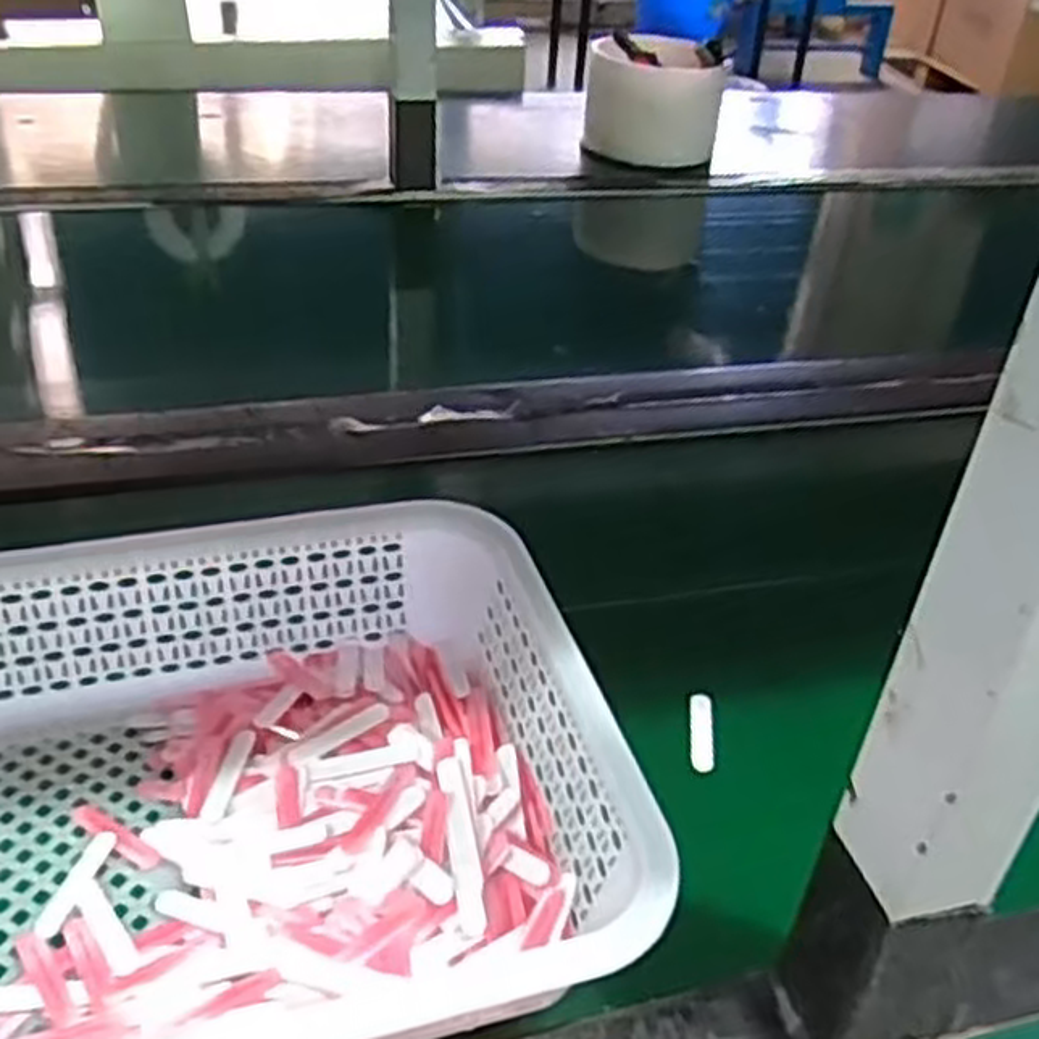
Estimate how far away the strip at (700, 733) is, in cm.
55.6
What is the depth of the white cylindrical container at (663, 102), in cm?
127.3
